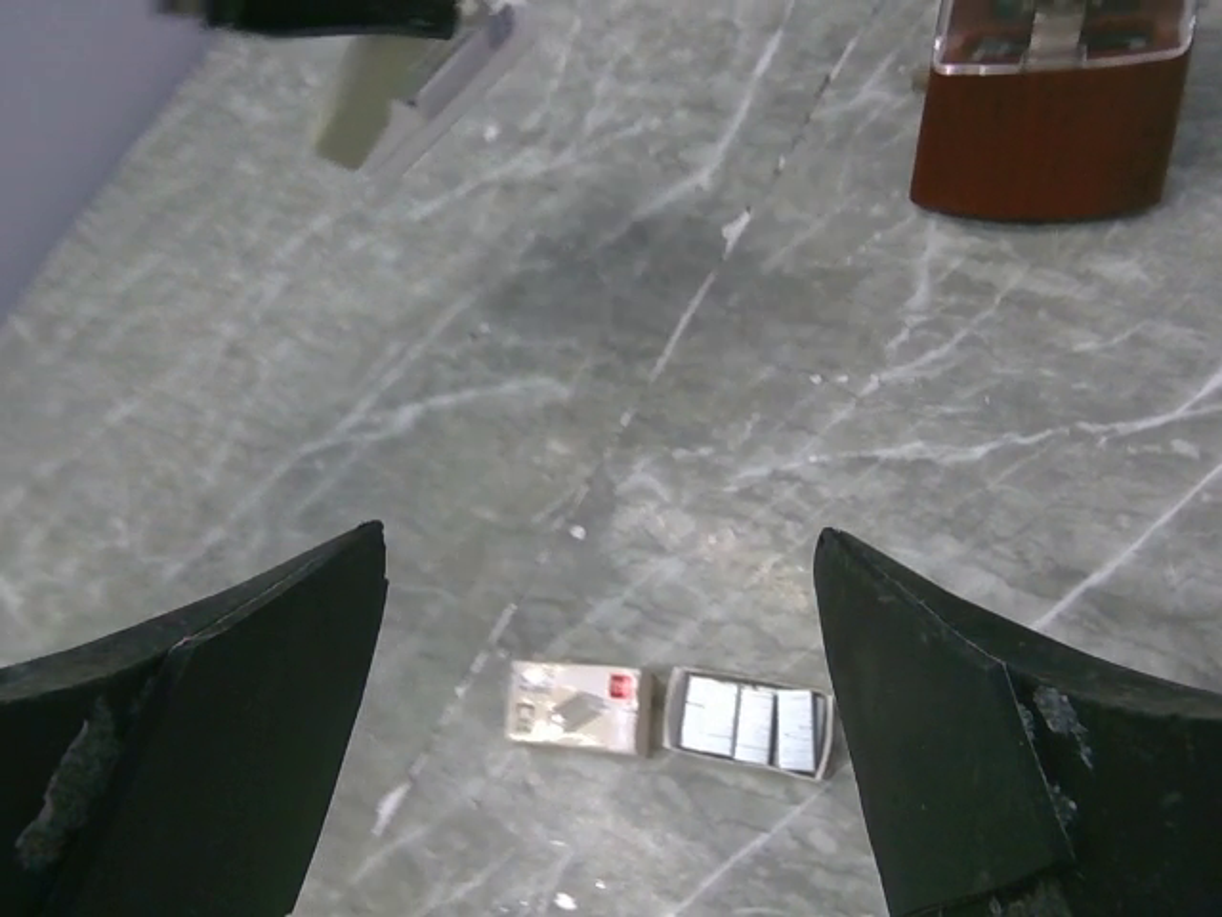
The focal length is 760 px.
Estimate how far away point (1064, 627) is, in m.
0.26
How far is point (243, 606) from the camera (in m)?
0.10
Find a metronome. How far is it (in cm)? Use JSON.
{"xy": [1054, 96], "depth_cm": 26.1}
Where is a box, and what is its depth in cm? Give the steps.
Location: (566, 705)
Opposite edges: (507, 699), (648, 713)
Span in pixels = √((648 - 507)² + (713 - 699)²) = 142 px
Physical span ≈ 5.7 cm
Distance = focal length × physical span / span in pixels = 760 × 5.7 / 142 = 30.5 cm
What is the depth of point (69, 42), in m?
0.56
